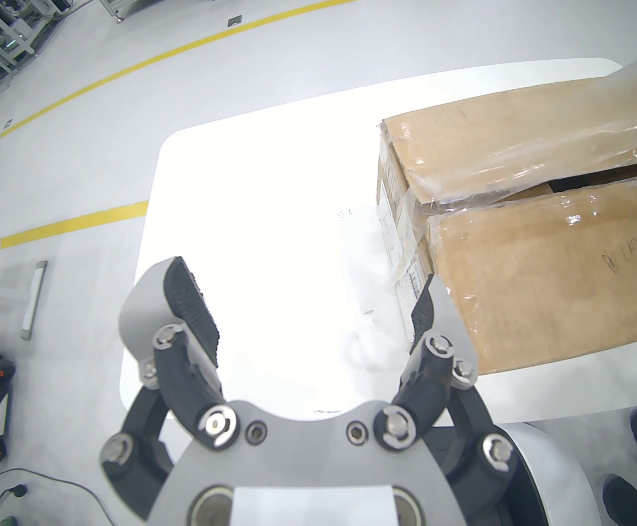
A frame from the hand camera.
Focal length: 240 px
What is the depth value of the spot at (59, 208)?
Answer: 148.6 centimeters
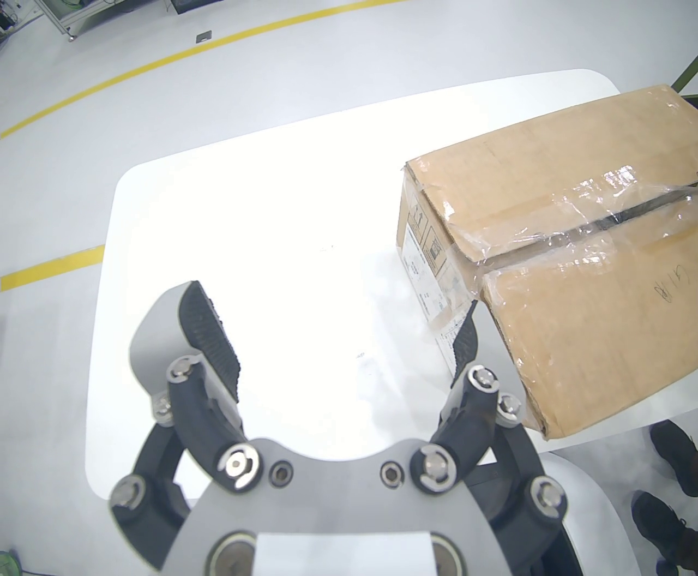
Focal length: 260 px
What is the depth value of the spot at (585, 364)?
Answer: 16.6 centimeters
